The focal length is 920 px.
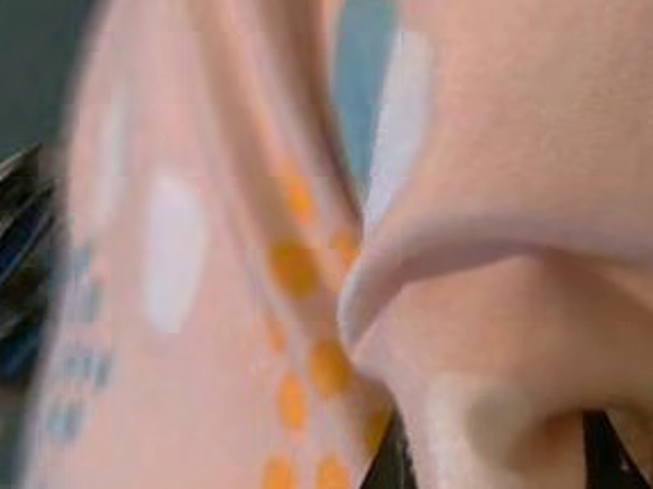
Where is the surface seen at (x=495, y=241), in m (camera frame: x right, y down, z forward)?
(0.013, 0.000, 0.072)

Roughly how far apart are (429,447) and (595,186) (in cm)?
2.4

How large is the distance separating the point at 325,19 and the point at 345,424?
0.05 meters

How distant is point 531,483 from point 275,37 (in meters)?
0.07

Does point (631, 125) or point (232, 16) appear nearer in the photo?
point (631, 125)

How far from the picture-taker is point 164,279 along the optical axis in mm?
161

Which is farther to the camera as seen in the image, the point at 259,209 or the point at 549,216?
the point at 259,209

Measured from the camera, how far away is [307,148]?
0.11 m

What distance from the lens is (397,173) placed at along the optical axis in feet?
0.25

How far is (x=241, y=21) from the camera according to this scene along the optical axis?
4.74 inches

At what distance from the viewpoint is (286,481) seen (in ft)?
0.39

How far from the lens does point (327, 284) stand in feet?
0.37

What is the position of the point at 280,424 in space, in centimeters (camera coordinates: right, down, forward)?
(-0.6, 2.3, 12.0)

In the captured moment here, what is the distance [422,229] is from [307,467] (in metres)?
0.05

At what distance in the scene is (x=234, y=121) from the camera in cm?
12.2

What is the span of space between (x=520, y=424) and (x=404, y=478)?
0.01 meters

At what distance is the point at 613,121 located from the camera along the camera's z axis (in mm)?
71

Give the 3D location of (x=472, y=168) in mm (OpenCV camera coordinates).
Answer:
(12, -6, 73)

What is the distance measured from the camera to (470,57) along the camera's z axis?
7.5 centimetres

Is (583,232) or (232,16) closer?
(583,232)

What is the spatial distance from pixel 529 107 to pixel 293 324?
5.3cm
